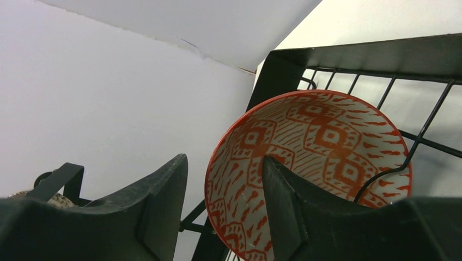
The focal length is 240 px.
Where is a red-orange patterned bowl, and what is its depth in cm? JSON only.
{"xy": [305, 141], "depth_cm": 15.1}
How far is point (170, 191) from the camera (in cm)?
10.6
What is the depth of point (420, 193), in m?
0.135
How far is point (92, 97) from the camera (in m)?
0.489
